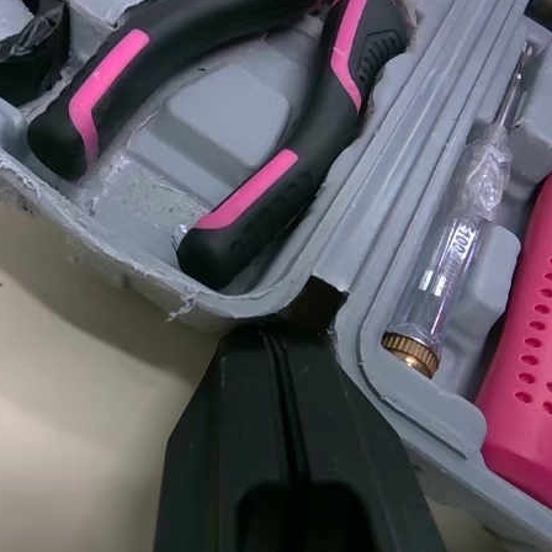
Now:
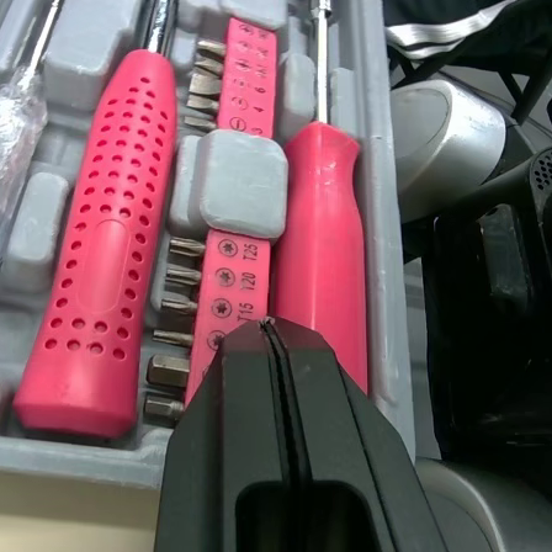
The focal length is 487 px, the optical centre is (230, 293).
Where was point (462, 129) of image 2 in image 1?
out of view
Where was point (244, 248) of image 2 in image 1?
out of view
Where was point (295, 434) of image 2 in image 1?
on the gripper
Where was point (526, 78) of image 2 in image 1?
out of view
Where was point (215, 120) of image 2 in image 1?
out of view
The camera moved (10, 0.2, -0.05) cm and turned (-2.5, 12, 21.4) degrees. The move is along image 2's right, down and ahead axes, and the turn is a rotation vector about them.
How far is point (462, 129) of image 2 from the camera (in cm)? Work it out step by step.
In image 1: out of view, so can't triangulate
Depth by eye ≈ 26.7 cm
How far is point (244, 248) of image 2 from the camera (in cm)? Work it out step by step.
In image 1: out of view, so can't triangulate
Depth by eye ≈ 11.5 cm
